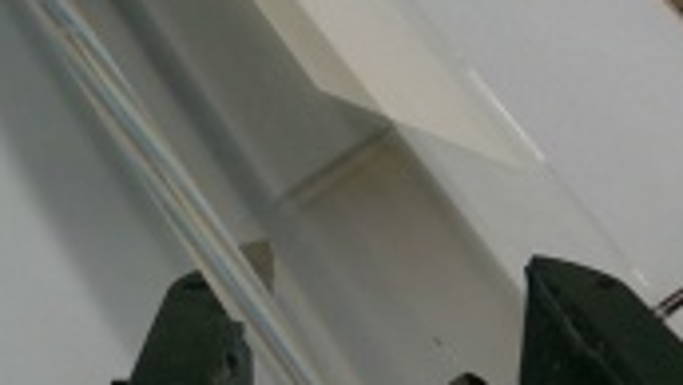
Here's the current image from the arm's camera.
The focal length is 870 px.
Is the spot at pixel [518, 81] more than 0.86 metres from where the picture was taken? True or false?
false

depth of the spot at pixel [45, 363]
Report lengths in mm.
179 millimetres

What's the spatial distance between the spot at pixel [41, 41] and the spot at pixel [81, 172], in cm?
4.5 centimetres

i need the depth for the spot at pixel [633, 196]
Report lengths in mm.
335 millimetres

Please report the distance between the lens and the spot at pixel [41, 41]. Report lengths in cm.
23.7 centimetres

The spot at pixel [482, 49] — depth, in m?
0.352 metres

